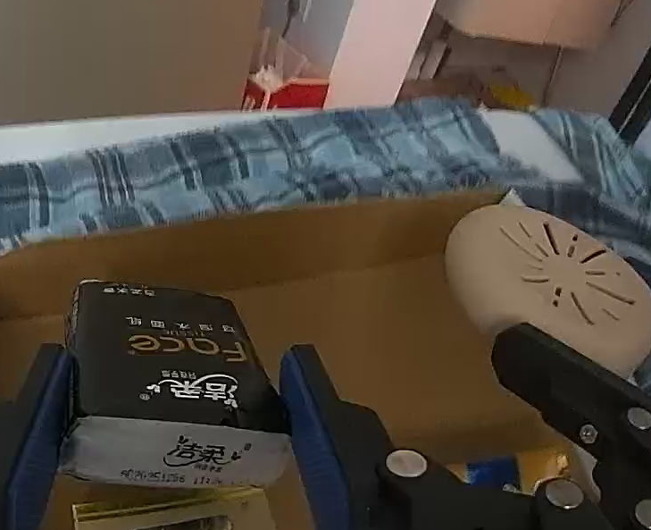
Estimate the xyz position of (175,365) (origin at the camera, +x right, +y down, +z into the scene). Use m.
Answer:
(-0.031, 0.022, 0.114)

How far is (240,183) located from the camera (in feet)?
0.843

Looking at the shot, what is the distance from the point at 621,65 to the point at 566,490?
207.6cm

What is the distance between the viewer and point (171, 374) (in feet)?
0.360

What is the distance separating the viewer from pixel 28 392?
8.6 centimetres

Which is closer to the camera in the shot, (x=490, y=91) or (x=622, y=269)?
(x=622, y=269)

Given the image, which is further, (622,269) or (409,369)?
(409,369)

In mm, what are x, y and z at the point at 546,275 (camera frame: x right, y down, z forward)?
(72, 5, 167)

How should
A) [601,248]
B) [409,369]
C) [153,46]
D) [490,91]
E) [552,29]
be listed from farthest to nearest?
1. [490,91]
2. [552,29]
3. [153,46]
4. [409,369]
5. [601,248]

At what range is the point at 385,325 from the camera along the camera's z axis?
233mm

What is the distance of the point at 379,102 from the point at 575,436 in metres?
1.382

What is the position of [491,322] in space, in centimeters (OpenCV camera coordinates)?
(4.9, 1.7, 15.4)

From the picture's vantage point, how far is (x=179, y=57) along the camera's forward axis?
94.6cm

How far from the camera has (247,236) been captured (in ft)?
0.654

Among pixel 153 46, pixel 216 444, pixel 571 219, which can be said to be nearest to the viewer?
pixel 216 444

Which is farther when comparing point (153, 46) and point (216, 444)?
point (153, 46)

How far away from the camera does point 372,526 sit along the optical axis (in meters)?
0.073

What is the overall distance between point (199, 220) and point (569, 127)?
336mm

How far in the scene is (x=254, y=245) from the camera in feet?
0.667

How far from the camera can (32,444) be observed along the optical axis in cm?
7.5

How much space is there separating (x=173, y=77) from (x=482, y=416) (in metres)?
0.942

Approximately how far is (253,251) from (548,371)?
11.7cm

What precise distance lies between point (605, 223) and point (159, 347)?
10.83 inches
